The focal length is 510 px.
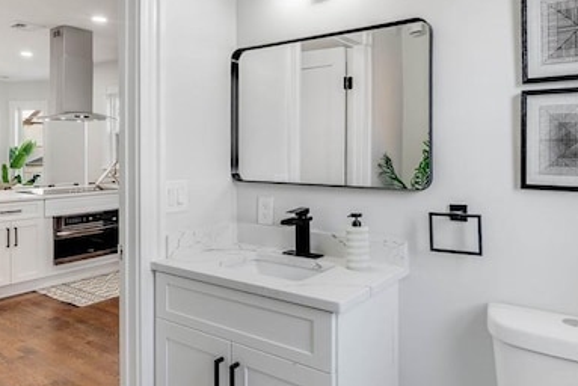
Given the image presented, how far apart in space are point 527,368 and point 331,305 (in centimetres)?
57

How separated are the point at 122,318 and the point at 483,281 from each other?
1298 mm

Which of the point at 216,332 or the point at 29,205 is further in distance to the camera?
the point at 29,205

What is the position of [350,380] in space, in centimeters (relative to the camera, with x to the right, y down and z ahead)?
(18, 56, 146)

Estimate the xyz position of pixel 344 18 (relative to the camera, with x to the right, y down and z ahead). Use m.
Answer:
(0.21, -0.65, 1.97)

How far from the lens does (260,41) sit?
86.8 inches

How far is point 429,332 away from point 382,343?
0.19 metres

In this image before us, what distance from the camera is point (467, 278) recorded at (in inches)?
66.3

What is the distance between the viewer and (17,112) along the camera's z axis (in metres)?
8.01

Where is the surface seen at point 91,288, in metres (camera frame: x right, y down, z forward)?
(-1.93, 0.94, 4.83)

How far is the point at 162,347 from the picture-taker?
6.02 feet

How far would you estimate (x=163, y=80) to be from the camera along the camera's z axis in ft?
6.22

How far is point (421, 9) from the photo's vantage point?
5.89 feet

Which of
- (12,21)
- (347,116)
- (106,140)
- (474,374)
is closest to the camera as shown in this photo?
(474,374)

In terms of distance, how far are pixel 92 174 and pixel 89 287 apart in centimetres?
249

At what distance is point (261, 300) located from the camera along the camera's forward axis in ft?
5.05

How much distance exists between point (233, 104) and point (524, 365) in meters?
1.50

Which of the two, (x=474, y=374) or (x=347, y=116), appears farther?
(x=347, y=116)

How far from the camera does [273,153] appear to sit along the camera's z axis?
84.4 inches

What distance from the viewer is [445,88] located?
1738 mm

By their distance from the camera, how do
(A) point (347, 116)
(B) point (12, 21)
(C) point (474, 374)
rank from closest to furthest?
(C) point (474, 374)
(A) point (347, 116)
(B) point (12, 21)

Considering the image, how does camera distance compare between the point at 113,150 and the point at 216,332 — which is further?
the point at 113,150

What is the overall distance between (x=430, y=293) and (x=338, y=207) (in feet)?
1.58
